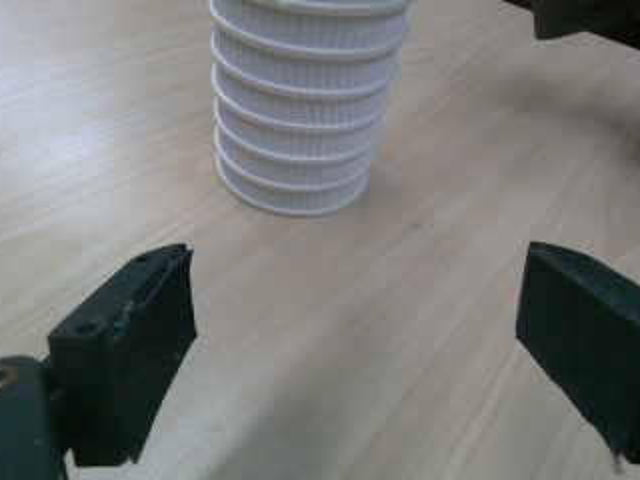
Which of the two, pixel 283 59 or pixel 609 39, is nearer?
pixel 283 59

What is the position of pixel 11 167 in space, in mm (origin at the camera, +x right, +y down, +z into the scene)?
(-144, -34, 197)

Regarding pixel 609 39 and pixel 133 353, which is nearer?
pixel 133 353

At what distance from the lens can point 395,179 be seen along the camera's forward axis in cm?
23.3

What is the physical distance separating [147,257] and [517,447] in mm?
131

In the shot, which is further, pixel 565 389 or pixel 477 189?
pixel 477 189

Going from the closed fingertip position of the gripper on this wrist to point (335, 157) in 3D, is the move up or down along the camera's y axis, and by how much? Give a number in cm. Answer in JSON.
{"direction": "up", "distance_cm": 4.1}

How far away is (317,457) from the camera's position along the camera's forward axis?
0.432 feet

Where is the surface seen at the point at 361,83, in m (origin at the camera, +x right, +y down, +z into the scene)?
(0.015, -0.059, 0.162)

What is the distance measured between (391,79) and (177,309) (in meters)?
0.132

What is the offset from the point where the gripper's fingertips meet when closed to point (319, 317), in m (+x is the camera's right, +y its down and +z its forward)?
(-0.009, 0.023, 0.054)

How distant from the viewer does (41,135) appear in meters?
0.216

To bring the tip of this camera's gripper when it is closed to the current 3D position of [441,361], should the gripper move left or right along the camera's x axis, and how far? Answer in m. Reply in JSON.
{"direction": "right", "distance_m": 0.036}

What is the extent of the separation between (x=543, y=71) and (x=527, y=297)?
350 millimetres

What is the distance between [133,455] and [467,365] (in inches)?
4.95

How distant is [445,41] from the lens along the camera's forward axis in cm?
38.5

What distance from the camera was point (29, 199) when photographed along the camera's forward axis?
7.31 inches

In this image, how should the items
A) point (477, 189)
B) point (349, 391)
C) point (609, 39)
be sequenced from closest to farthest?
1. point (349, 391)
2. point (477, 189)
3. point (609, 39)

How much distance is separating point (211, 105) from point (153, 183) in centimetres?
7.8

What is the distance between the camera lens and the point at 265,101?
0.162 meters

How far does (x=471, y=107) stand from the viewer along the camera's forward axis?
0.304 metres

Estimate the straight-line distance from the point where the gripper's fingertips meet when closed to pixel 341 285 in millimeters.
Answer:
67

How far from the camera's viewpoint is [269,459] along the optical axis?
0.129 metres

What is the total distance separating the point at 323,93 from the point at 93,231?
11.1 centimetres

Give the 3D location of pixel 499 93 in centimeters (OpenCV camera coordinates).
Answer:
(13.5, -11.1, 32.7)

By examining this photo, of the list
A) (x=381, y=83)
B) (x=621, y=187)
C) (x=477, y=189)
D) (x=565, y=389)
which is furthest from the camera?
(x=621, y=187)

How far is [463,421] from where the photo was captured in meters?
0.146
